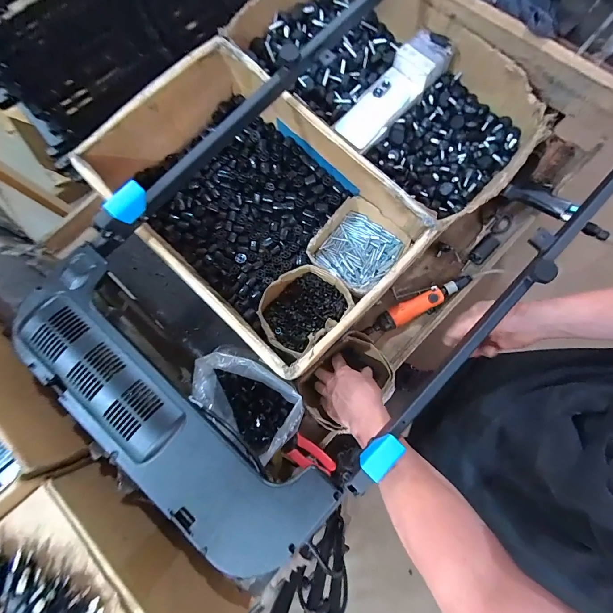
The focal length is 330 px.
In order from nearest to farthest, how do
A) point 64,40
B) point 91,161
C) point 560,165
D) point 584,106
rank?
point 91,161
point 584,106
point 560,165
point 64,40

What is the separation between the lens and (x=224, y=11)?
161.0 cm

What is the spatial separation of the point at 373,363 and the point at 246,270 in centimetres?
31.7

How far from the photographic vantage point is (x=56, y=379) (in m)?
0.438

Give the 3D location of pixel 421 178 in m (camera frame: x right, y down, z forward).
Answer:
(0.231, -0.259, 0.671)

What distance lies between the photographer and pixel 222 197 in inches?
27.52

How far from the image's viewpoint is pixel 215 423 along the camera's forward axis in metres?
0.438

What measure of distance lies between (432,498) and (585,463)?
0.162m

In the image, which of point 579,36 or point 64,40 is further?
point 64,40

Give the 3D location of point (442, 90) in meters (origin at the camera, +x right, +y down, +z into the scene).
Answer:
(0.273, -0.435, 0.669)

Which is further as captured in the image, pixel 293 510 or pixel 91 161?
pixel 91 161

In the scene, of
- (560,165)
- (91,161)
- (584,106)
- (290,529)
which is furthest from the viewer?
(560,165)

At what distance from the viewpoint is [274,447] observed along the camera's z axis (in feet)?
1.674

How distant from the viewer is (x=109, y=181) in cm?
63.3

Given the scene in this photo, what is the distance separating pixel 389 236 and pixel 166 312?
51.5 cm

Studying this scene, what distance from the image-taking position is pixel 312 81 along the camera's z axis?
0.699m

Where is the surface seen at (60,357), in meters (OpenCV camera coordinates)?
(-0.327, 0.067, 0.442)

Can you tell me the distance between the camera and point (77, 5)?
1038mm

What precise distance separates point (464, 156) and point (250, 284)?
51.1cm

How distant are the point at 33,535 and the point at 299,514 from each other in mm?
323

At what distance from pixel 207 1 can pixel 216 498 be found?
6.877 ft

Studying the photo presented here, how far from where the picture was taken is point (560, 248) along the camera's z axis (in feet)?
1.487

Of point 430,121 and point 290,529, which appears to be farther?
point 430,121
